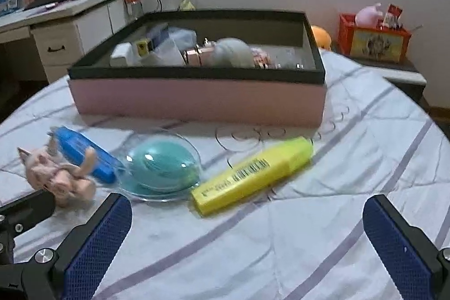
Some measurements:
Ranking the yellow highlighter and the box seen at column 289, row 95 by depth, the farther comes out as the box.
